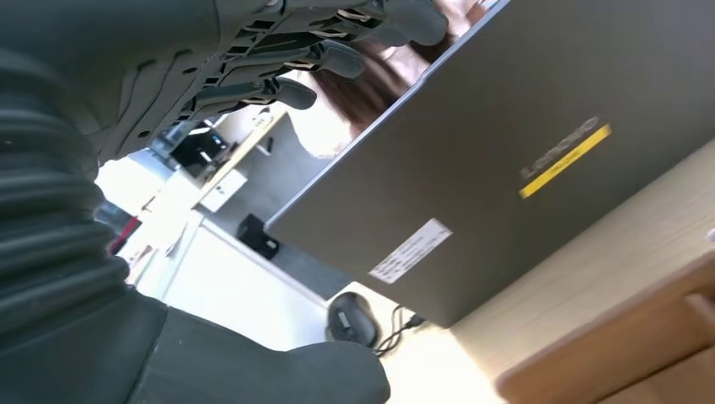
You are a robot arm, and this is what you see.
I need to know: is the point at [347, 337] over 0.19 metres from the camera? Return a boolean.
True

Depth of the point at [671, 385] from the viewer in meters? Round it.
The depth at the point at [671, 385] is 0.18 metres.

Give me the depth of the point at [369, 338]. Give it in meters. Round it.
The point at [369, 338] lies at roughly 0.43 metres from the camera.

I'd like to know the distance between the point at [369, 338] and the point at [671, 385]. Give it in meters. Round it.
The 3D distance between the point at [369, 338] and the point at [671, 385] comes to 0.30 metres.

